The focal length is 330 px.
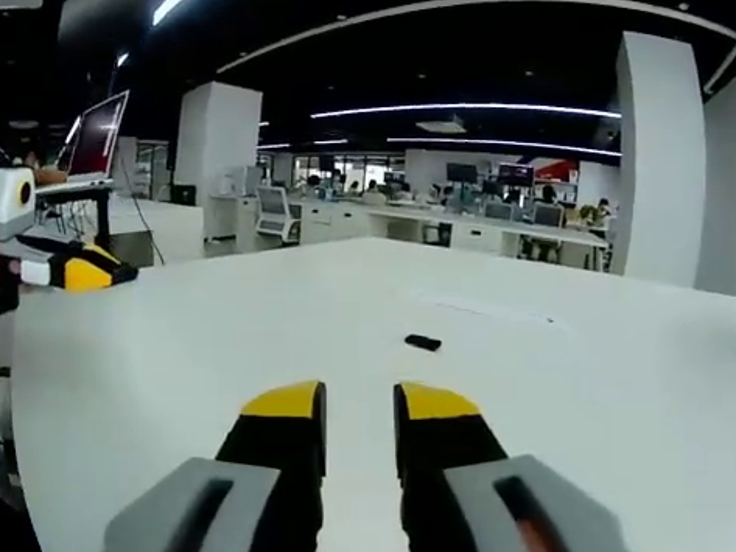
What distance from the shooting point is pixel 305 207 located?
11.066 ft

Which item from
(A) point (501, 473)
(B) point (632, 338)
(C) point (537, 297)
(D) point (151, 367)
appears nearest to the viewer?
(A) point (501, 473)

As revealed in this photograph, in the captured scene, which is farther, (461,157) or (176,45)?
(461,157)

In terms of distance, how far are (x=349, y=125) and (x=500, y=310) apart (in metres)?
5.102

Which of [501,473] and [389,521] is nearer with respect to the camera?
[501,473]

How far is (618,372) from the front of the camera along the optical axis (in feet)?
0.987

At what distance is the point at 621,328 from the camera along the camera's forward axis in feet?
1.396

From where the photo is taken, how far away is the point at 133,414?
19.8 cm

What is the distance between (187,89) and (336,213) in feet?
13.081

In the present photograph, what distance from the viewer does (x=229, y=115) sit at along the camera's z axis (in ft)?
14.828

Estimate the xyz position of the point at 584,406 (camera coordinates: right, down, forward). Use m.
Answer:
(0.211, 0.135, 0.251)

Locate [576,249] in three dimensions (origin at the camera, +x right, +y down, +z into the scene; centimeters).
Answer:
(311.4, -32.0, 415.4)

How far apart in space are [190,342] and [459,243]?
254.1cm

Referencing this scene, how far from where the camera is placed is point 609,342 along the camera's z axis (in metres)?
0.380

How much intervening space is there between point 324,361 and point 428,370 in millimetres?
111

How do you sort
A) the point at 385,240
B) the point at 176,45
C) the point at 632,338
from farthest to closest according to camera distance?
the point at 176,45, the point at 385,240, the point at 632,338

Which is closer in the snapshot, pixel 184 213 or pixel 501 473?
pixel 501 473

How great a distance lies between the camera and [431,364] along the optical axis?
1.137 feet

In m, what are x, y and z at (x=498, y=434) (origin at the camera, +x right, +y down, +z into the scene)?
(0.106, 0.133, 0.231)

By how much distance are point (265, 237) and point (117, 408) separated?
144.23 inches

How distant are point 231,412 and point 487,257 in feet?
2.988

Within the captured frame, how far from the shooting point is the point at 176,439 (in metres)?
0.190

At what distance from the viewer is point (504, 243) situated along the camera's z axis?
2.602 metres
